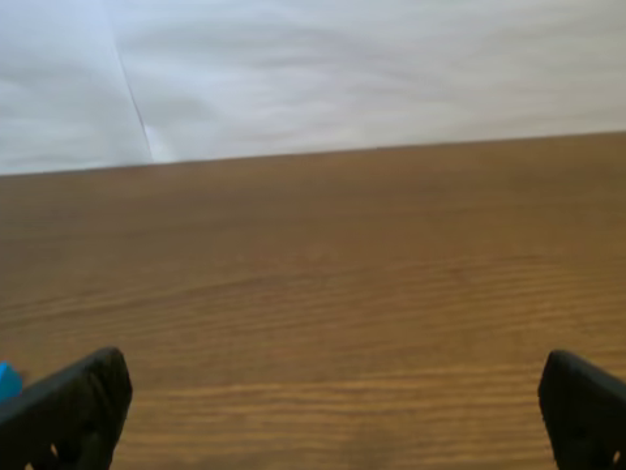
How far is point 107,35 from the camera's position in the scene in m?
0.539

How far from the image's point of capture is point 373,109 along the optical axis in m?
0.606

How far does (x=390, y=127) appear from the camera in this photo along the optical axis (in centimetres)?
62.4

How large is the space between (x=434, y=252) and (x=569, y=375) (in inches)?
14.57

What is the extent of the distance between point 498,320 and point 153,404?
0.293 m

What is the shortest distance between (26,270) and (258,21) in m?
0.392

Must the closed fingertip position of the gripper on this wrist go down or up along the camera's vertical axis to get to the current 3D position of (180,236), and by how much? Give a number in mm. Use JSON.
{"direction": "up", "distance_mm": 29}

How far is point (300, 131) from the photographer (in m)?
0.625

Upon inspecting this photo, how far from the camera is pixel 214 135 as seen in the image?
0.624m

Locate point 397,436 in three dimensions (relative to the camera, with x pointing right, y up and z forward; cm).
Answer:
(5.9, -14.1, 29.3)

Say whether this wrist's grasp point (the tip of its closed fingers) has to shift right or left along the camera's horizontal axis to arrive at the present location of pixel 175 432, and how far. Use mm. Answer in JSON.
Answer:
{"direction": "left", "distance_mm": 104}

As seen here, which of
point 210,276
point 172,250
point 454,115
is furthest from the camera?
point 454,115

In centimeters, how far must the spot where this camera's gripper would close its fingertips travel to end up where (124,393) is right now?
5.0

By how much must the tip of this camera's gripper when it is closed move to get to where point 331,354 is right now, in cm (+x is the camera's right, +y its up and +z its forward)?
(1.1, -6.7, 25.3)

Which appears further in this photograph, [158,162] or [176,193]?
[158,162]

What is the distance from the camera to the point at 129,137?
24.60 inches

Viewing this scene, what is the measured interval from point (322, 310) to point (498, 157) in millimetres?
370

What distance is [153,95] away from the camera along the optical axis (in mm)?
587

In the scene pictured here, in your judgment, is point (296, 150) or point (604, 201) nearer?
point (604, 201)

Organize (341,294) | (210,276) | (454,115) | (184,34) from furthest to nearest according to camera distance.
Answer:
1. (454,115)
2. (184,34)
3. (210,276)
4. (341,294)

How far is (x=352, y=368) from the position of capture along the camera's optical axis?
340 mm

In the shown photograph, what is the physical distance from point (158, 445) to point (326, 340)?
14.8 centimetres

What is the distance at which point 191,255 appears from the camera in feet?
1.544

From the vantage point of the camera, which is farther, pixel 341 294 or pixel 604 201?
pixel 604 201

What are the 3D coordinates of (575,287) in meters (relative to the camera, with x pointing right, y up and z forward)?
(0.248, -0.050, 0.388)

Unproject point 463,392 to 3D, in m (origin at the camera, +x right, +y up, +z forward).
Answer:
(0.114, -0.119, 0.315)

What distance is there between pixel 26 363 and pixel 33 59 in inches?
15.54
